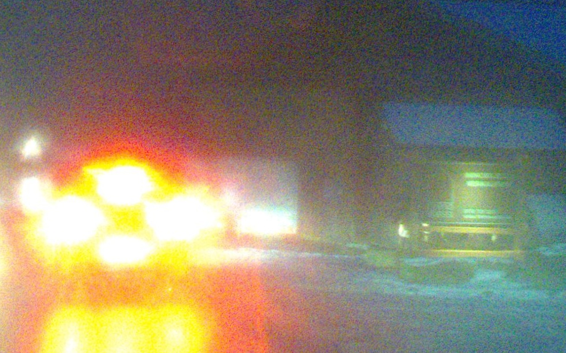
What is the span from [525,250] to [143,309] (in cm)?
881

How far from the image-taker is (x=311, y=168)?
182 feet

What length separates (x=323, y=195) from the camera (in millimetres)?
55900

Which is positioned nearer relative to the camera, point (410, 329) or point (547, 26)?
point (410, 329)

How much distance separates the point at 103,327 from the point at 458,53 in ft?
72.9

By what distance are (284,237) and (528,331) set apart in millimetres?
36049

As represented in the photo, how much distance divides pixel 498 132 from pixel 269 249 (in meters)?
24.3

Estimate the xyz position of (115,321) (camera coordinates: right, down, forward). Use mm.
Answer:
(-2159, 1863, 25638)

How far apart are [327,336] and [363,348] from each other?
1.21m

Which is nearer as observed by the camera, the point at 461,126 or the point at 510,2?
the point at 461,126

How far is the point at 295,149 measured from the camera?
182ft

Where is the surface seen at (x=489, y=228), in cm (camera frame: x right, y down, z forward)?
(336, 85, 3227)

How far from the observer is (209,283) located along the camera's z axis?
25.8 metres

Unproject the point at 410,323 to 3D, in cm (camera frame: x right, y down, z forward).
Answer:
(137, 157, 2138)

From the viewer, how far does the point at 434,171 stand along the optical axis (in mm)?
31996

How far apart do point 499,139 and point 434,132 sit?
1076mm

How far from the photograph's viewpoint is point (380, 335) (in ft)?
63.1

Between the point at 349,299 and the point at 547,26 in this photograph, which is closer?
the point at 349,299

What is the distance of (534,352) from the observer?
57.6ft

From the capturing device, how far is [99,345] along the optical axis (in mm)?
25709

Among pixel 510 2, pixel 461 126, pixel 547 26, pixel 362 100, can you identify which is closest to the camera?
pixel 461 126

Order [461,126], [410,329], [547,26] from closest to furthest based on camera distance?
[410,329] → [461,126] → [547,26]

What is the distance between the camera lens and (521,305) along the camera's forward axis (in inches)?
944
